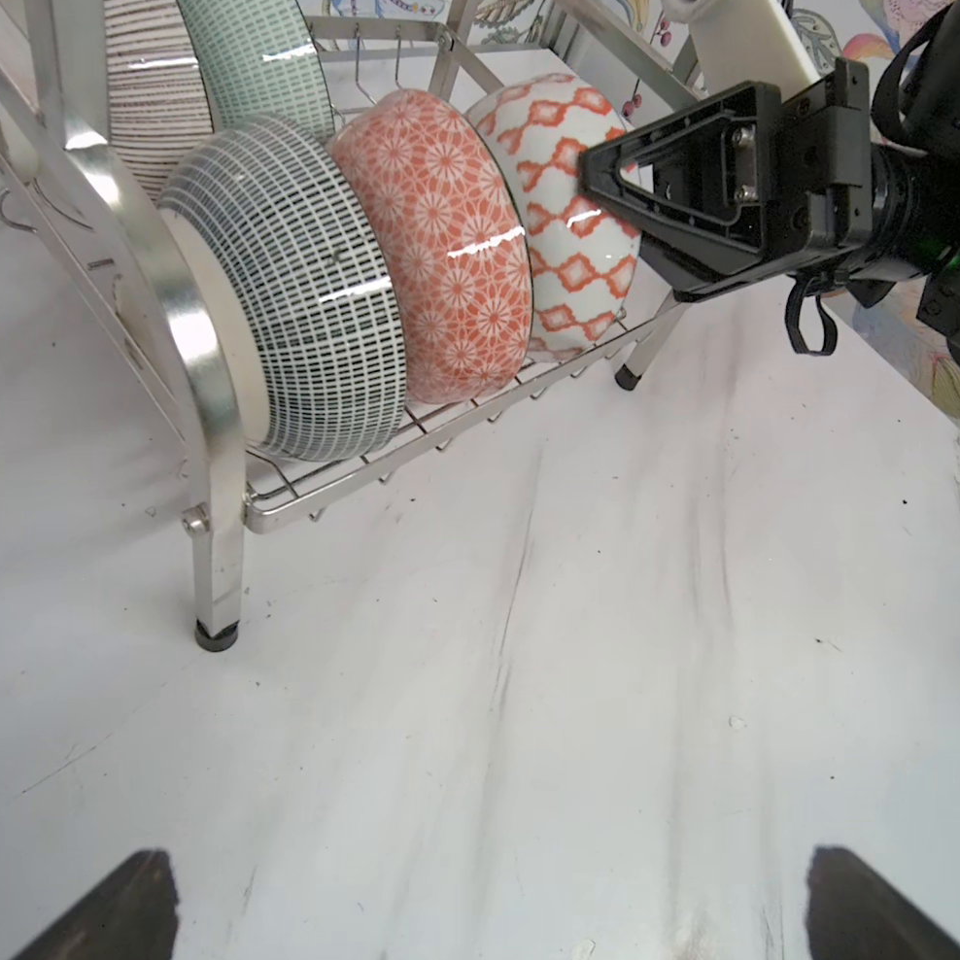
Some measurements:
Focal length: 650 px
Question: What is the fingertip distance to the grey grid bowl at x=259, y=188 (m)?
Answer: approx. 0.181m

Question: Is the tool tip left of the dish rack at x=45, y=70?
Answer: nope

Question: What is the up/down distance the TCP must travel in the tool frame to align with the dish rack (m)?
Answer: 0.107m up

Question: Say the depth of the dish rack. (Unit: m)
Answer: approx. 0.148m

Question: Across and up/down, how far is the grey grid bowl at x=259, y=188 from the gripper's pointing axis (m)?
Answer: 0.065m left; 0.083m up

